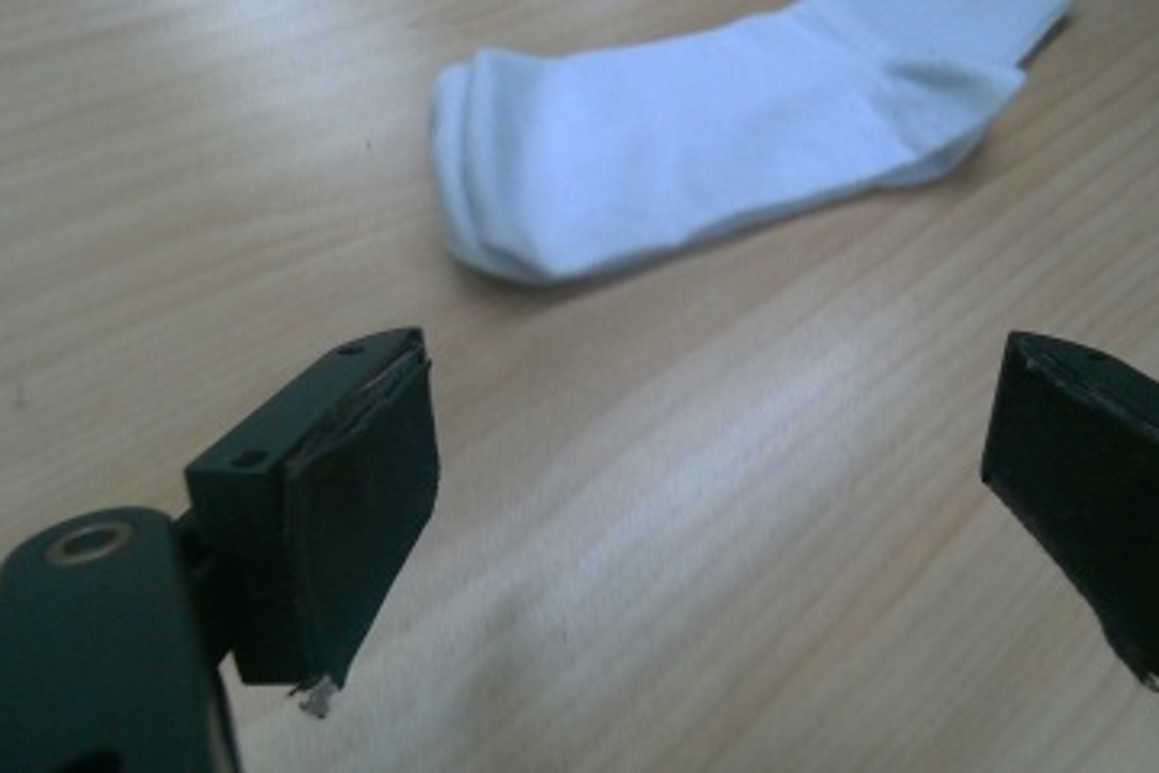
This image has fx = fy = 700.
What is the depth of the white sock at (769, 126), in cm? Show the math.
Actual size ≈ 16.9 cm
Edge pixels: (437, 180), (1016, 87)
Apparent size = √((1016 − 437)² + (180 − 87)²) = 586 px
Distance from the camera = focal length × actual size ÷ apparent size = 700 × 16.9 ÷ 586 = 20.2 cm
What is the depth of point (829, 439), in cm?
17.2
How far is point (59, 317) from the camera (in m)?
0.167
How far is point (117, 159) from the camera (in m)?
0.195
